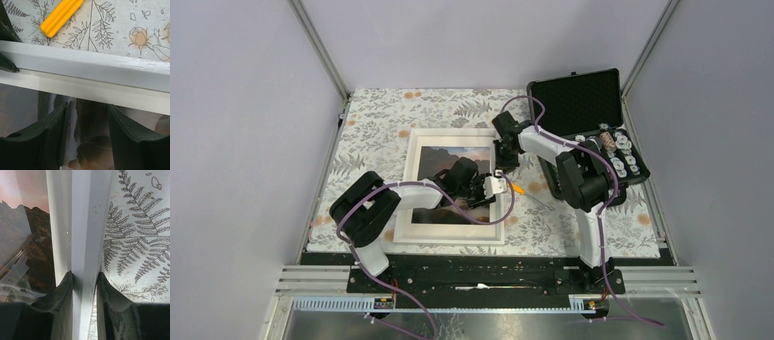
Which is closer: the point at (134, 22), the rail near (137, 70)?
rail near (137, 70)
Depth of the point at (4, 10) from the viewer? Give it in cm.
13.1
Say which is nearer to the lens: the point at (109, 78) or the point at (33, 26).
point at (109, 78)
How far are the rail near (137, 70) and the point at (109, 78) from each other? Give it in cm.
3.0
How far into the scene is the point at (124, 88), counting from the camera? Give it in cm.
15.1
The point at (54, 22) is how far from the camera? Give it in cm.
15.4
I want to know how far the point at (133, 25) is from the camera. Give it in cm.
15.0
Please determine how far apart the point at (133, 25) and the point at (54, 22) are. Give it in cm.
7.9
